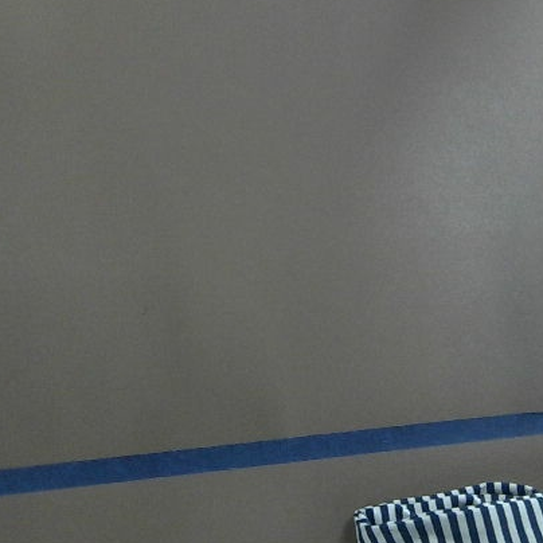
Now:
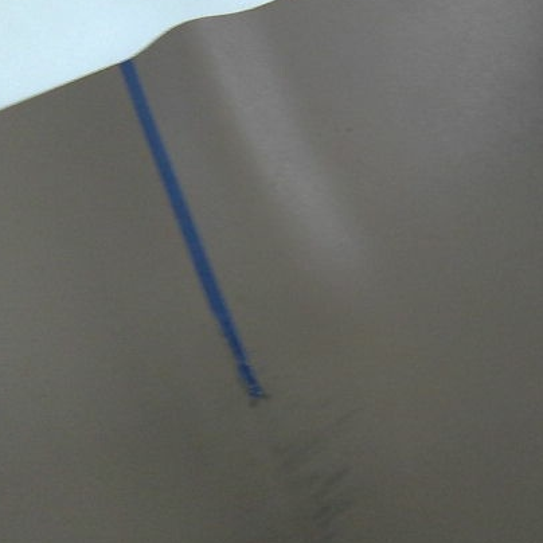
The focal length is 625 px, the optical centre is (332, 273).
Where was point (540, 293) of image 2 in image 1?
[234, 154]
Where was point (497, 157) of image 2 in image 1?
[254, 5]
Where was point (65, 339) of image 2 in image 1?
out of view
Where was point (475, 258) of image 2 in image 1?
[179, 95]
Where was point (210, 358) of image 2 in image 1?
out of view
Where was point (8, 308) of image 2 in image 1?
out of view
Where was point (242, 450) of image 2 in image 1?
out of view
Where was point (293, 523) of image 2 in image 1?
out of view
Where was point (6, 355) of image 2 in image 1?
out of view
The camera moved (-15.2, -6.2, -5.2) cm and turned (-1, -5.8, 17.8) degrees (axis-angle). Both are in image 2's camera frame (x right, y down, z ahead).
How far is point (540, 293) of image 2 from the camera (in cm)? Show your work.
Same point in image 1: (234, 154)
Lens distortion: small
Without the rotation = (234, 154) rotated by (1, 5.8, -17.8) degrees = (264, 170)
Disparity in x = 264 - 540 = -276 px
Pixels from centre = 264 - 332 = -68 px
Depth = (focal length * move right - pixels from centre * move ahead) / disparity = (625 * (-15.2) - (-68) * (-5.2)) / (-276) = (-9500 - 353.6) / (-276) = -9853.6 / (-276) = 35.7 cm
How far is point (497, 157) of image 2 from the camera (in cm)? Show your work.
Same point in image 1: (254, 5)
Lens distortion: small
Without the rotation = (254, 5) rotated by (1, 5.8, -17.8) degrees = (237, 23)
Disparity in x = 237 - 497 = -260 px
Pixels from centre = 237 - 332 = -95 px
Depth = (focal length * move right - pixels from centre * move ahead) / disparity = (625 * (-15.2) - (-95) * (-5.2)) / (-260) = (-9500 - 494) / (-260) = -9994 / (-260) = 38.4 cm
